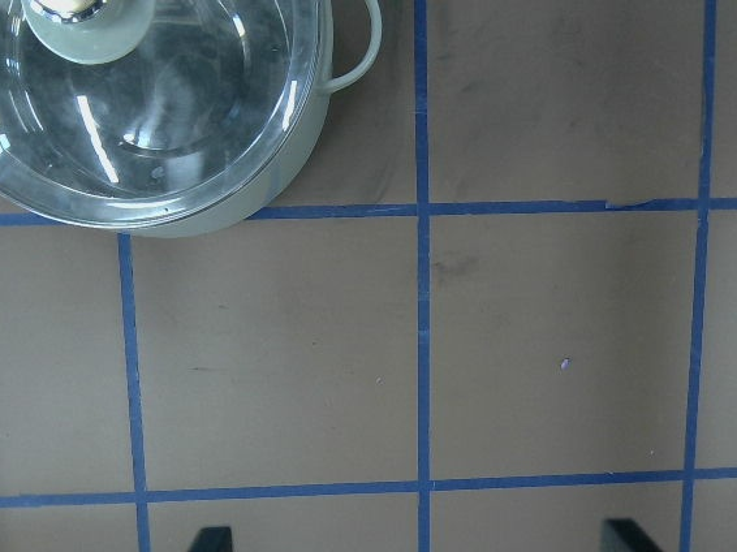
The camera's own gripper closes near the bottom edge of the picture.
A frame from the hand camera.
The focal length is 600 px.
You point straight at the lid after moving 0.16 m to the left and 0.15 m up.
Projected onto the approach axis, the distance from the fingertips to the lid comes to 0.23 m.
